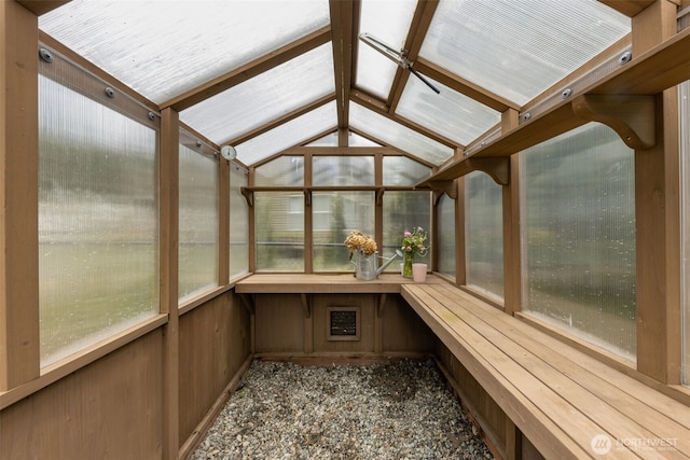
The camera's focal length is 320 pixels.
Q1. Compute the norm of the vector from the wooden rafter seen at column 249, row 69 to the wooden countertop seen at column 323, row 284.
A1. 5.6 feet.

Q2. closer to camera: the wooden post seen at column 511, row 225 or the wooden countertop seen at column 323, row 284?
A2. The wooden post.

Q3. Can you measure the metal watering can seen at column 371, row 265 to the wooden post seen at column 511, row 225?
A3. 4.4 feet.

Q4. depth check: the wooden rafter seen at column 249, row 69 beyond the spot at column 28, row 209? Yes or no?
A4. Yes.

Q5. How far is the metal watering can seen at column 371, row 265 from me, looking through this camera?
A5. 9.5 feet.

